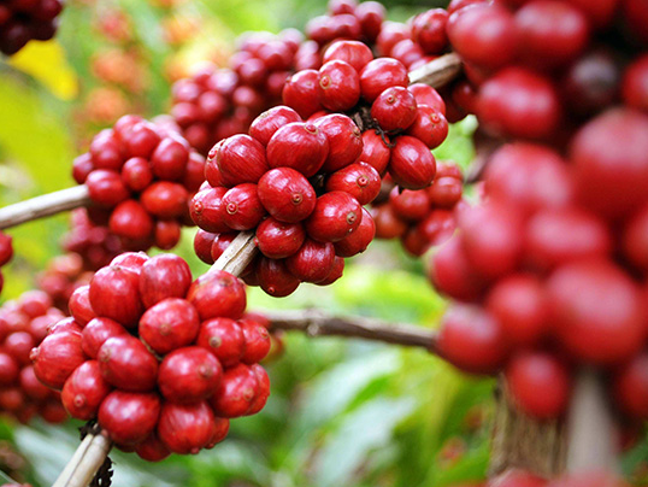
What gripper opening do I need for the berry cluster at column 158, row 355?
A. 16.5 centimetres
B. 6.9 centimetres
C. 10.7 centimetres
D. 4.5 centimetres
D.
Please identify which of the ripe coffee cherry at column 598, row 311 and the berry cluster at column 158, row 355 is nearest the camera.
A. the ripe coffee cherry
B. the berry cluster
A.
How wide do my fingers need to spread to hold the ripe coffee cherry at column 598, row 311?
1.3 centimetres
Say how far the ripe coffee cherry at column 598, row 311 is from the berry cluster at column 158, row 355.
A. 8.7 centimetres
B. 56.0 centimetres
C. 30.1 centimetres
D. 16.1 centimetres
A.
